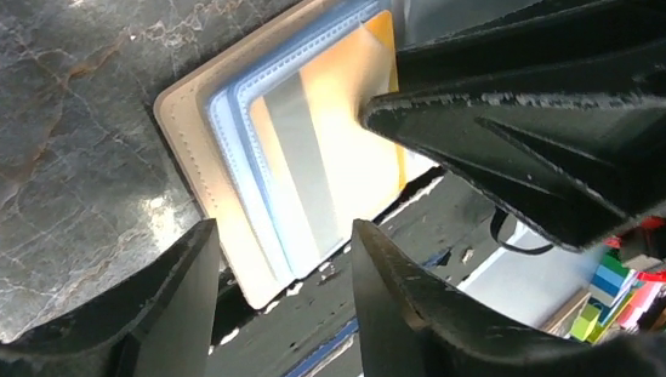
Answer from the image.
Between the spot at pixel (140, 297) and the spot at pixel (115, 199), the object deeper in the scene is the spot at pixel (115, 199).
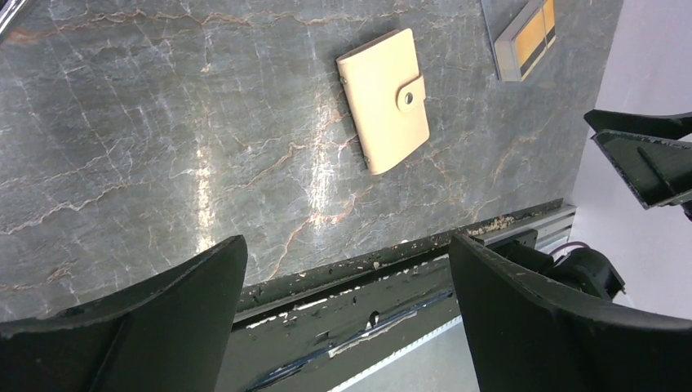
Between the spot at pixel (596, 184) and the spot at pixel (502, 108), the object deeper in the scene is the spot at pixel (596, 184).
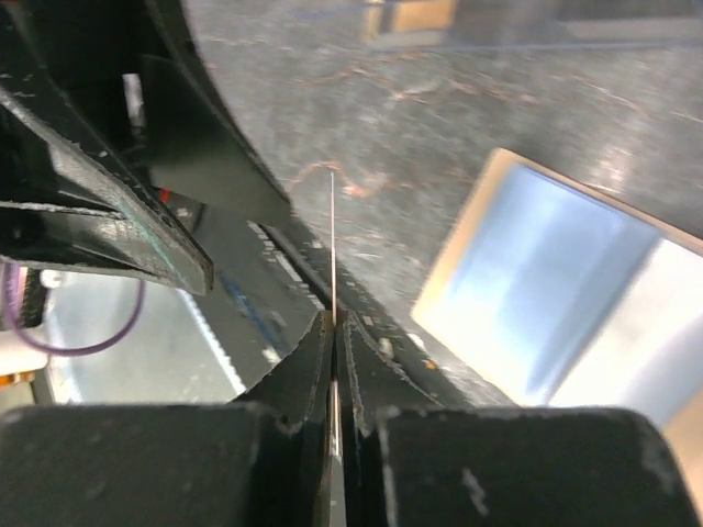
Between the spot at pixel (559, 127) and the spot at pixel (422, 222), the object deeper in the scene is the spot at pixel (422, 222).
